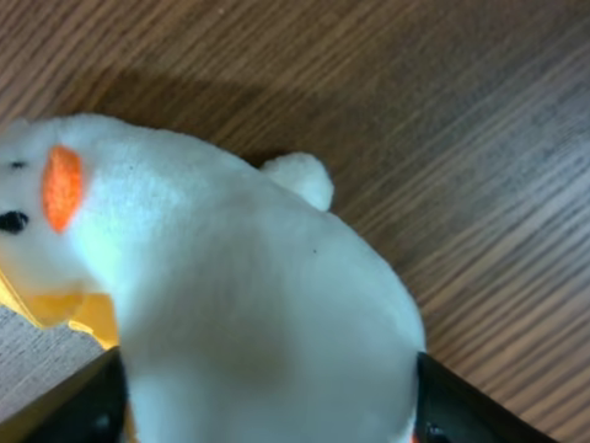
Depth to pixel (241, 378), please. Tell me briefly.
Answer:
Roughly 7.6 cm.
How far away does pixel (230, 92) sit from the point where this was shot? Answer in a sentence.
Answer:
I'd say 12.3 cm.
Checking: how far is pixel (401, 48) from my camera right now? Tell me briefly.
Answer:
About 12.2 cm.
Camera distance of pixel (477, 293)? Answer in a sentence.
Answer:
I'd estimate 14.0 cm.
